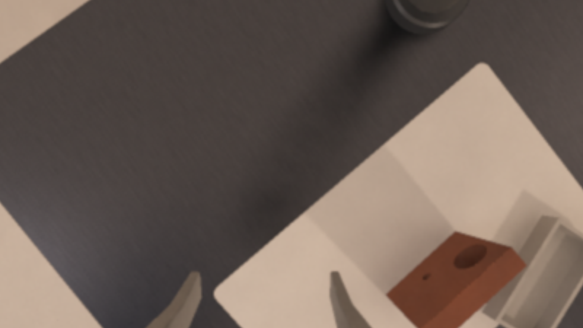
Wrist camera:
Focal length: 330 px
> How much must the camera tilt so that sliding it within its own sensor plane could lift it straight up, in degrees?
86
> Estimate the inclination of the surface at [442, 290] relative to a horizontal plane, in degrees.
90
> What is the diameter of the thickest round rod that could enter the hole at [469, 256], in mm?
34
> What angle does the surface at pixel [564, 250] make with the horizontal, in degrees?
0
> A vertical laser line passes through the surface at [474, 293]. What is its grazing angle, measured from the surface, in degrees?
89
